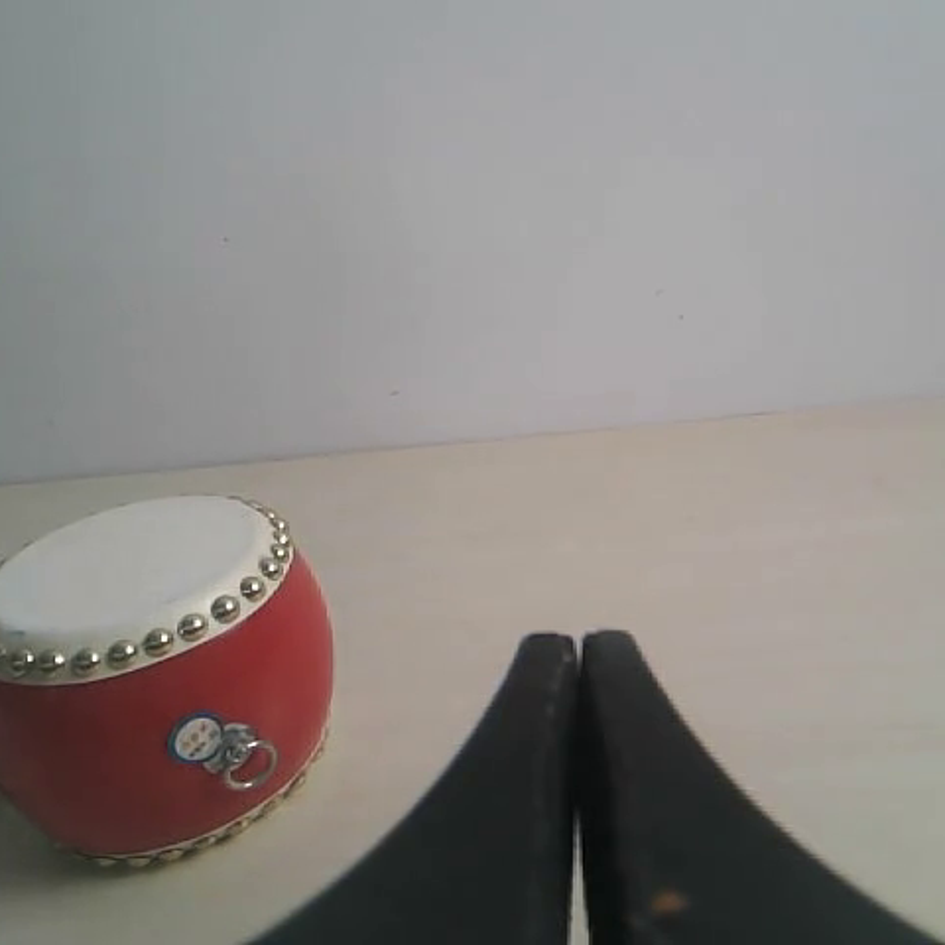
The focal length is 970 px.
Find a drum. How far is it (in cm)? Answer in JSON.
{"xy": [142, 680], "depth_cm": 33.8}
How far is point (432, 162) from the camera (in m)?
0.625
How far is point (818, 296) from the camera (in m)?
0.674
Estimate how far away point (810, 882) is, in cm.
6.8
